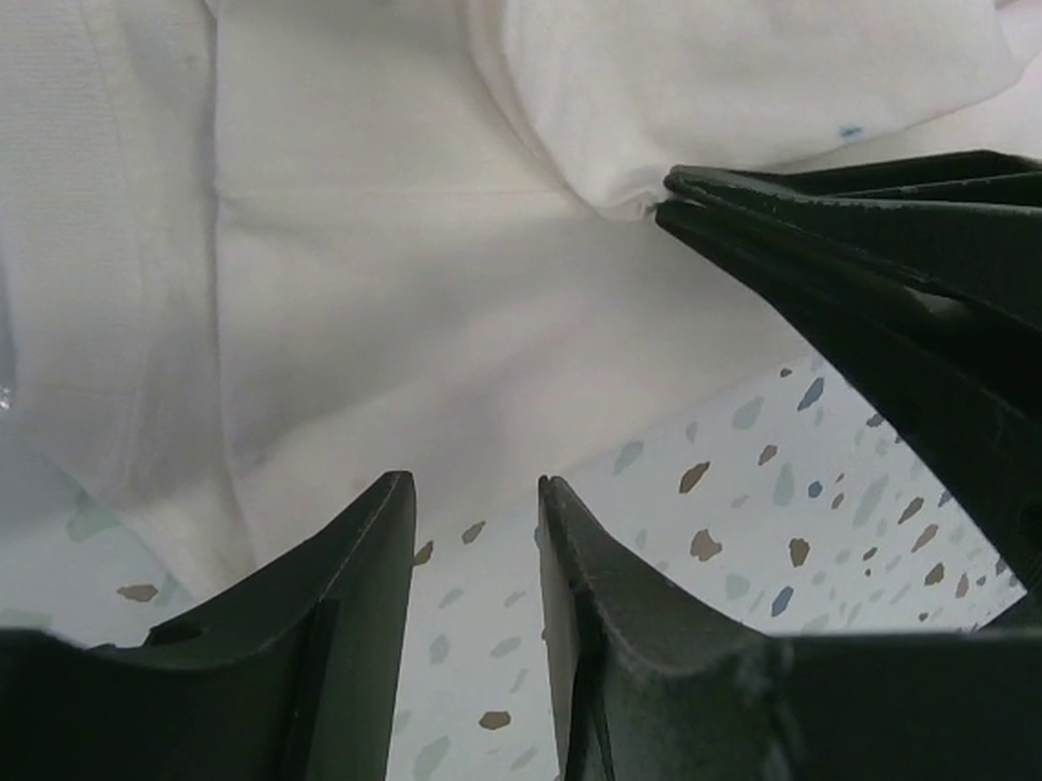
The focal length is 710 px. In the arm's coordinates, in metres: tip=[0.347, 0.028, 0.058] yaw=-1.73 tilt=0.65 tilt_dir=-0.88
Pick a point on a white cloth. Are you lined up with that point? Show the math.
White cloth: at (70, 30)
Spot straight below the gripper: (396, 400)
Error right in the picture ≈ -0.059 m
Error up in the picture ≈ 0.087 m
Picture right, in the arm's axes = (cos(yaw), sin(yaw)) = (cos(-1.73), sin(-1.73)) = (-0.159, -0.987)
Picture up, in the arm's axes = (-sin(yaw), cos(yaw)) = (0.987, -0.159)
Move = error right × picture right + error up × picture up = -0.059 × (-0.159, -0.987) + 0.087 × (0.987, -0.159) = (0.095, 0.044) m
Goal = tip + move = (0.347, 0.028) + (0.095, 0.044) = (0.442, 0.072) m
Length of the move = √(0.095² + 0.044²) = 0.105 m
Lined up (within 0.02 m)? 0.105 ≥ 0.02, so no
